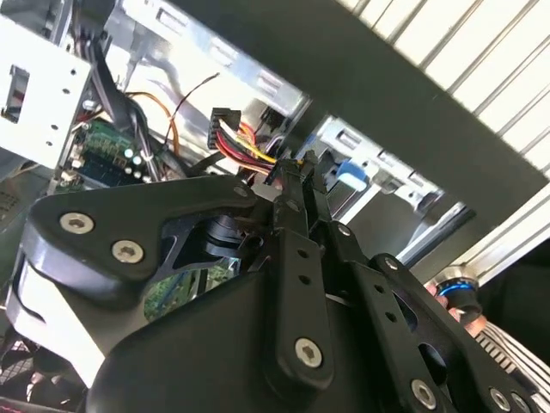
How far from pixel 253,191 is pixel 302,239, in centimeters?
The direct distance between pixel 302,239 and pixel 253,191 works out to 2.9 centimeters.

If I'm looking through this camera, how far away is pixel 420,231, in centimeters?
The z-distance from the camera to pixel 420,231 is 20.4 centimeters.

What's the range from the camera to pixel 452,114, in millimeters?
The camera sees pixel 452,114 at a depth of 153 millimeters.

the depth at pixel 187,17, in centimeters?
Looking through the camera, pixel 187,17 is about 13.1 centimeters away.

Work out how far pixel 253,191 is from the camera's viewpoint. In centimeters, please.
The camera is separated from pixel 253,191 by 11.8 centimeters.

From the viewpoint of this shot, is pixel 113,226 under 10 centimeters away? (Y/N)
Y

